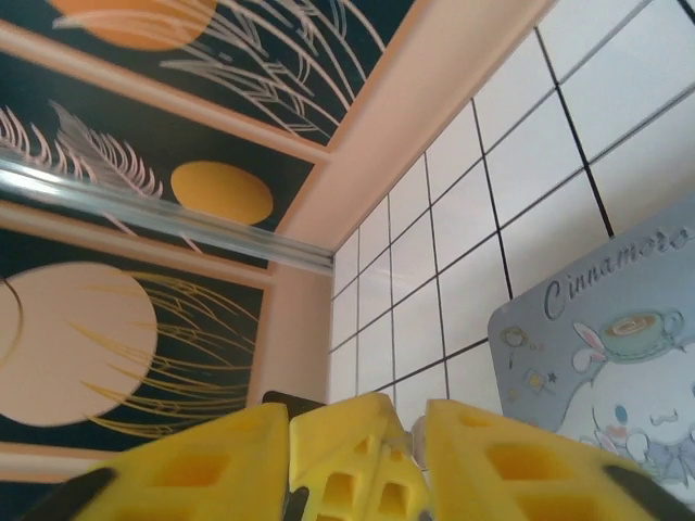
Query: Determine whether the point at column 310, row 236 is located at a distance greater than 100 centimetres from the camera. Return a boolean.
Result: false
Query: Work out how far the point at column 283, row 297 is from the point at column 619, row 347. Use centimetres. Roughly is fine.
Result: About 68 centimetres apart.
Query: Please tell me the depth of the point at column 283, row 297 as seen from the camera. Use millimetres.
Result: Approximately 834 millimetres.
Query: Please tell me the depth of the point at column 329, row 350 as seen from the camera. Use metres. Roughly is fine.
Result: Roughly 0.74 metres from the viewpoint.
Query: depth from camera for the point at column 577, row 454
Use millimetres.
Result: The camera is 66 millimetres from the point at column 577, row 454.
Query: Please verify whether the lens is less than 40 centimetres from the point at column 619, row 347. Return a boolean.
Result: true
